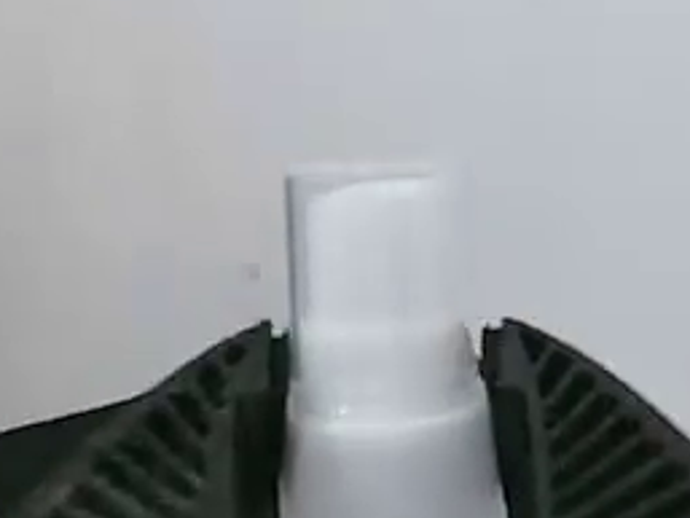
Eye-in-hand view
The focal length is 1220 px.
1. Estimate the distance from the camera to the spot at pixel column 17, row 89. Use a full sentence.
Judging by eye, the spot at pixel column 17, row 89 is 40.4 inches from the camera.
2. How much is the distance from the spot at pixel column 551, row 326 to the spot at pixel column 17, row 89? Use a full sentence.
The spot at pixel column 551, row 326 and the spot at pixel column 17, row 89 are 23.8 inches apart.
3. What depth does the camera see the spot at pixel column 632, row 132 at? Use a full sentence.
The camera sees the spot at pixel column 632, row 132 at a depth of 20.8 inches.
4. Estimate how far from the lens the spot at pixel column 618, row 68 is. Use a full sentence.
Along the camera's viewing axis, the spot at pixel column 618, row 68 is 20.9 inches out.
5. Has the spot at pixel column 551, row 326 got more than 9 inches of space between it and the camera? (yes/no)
Yes
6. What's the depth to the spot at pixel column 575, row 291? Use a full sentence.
The range from the camera to the spot at pixel column 575, row 291 is 22.2 inches.
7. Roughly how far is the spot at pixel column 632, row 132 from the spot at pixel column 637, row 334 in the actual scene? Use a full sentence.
Going straight from the spot at pixel column 632, row 132 to the spot at pixel column 637, row 334 covers 3.5 inches.
